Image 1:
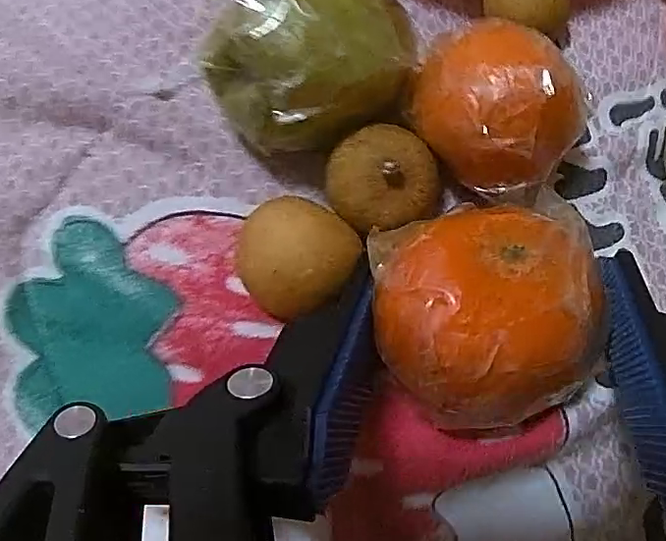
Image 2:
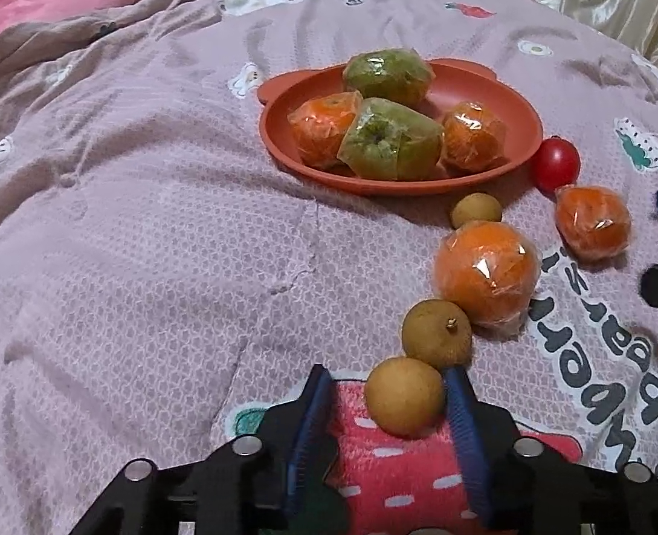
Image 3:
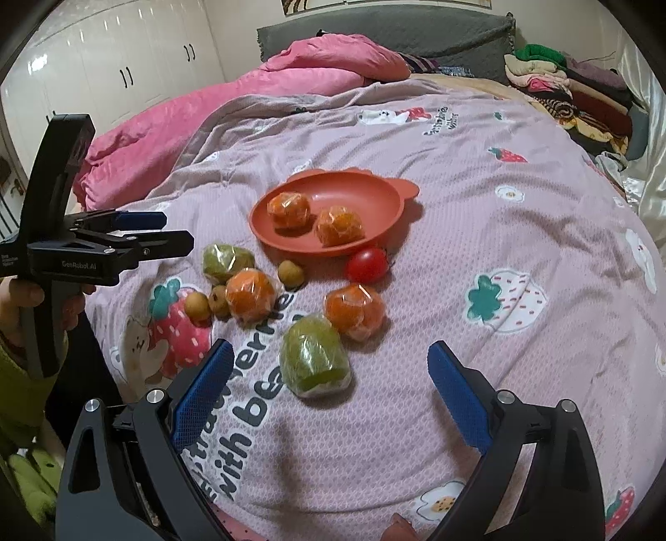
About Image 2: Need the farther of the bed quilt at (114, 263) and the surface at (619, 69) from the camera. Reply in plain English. Of the two, the bed quilt at (114, 263) and the surface at (619, 69), the farther is the surface at (619, 69).
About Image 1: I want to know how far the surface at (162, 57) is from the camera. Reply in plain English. The estimated depth of the surface at (162, 57) from the camera is 144 millimetres.
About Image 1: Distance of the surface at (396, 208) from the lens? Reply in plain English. The surface at (396, 208) has a depth from the camera of 126 millimetres.
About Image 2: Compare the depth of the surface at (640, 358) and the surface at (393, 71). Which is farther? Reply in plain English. Between the surface at (640, 358) and the surface at (393, 71), the one lying at greater depth is the surface at (393, 71).
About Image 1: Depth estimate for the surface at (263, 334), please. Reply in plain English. The camera's distance to the surface at (263, 334) comes out to 126 millimetres.
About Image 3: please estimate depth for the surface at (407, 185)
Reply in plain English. From where the picture was taken, the surface at (407, 185) is about 233 millimetres away.
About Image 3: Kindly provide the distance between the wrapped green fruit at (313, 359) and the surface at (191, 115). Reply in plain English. The straight-line distance between the wrapped green fruit at (313, 359) and the surface at (191, 115) is 586 millimetres.
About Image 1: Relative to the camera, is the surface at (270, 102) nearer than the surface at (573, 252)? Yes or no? No.
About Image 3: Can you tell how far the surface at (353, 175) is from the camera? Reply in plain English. The distance between the lens and the surface at (353, 175) is 268 millimetres.
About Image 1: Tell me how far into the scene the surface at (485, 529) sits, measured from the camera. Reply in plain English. The surface at (485, 529) has a depth from the camera of 118 millimetres.
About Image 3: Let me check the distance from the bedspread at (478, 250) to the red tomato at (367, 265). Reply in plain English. The bedspread at (478, 250) and the red tomato at (367, 265) sit about 95 millimetres from each other.
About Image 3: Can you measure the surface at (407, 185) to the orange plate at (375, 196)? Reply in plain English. The orange plate at (375, 196) lies at a distance from the surface at (407, 185) of about 35 millimetres.
